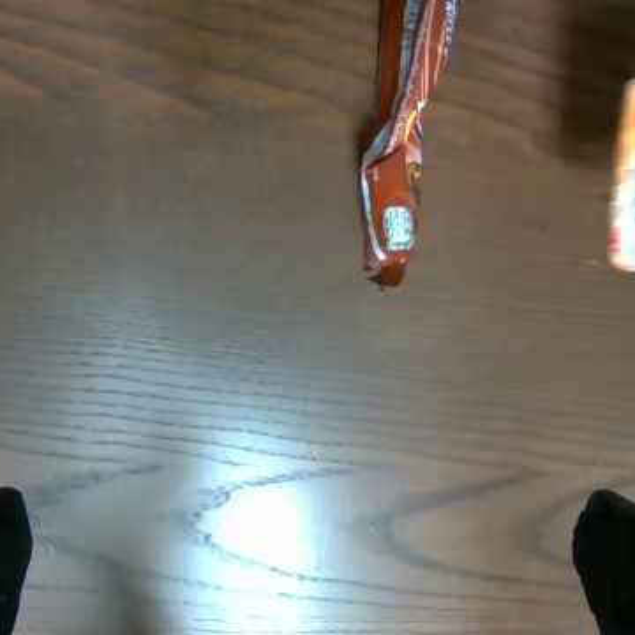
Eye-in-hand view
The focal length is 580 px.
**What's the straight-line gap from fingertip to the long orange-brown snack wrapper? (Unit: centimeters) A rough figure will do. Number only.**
21

